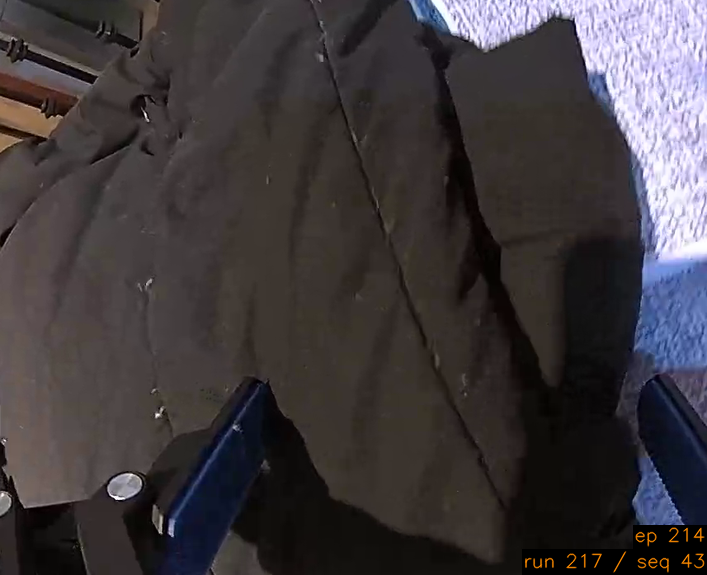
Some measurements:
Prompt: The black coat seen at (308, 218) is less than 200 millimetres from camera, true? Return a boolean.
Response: true

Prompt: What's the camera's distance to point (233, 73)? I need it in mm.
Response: 162 millimetres

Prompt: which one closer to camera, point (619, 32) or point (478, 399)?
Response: point (478, 399)

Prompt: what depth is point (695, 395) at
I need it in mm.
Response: 131 millimetres

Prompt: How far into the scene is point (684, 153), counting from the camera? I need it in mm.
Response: 135 millimetres

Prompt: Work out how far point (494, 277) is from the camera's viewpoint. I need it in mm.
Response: 129 millimetres

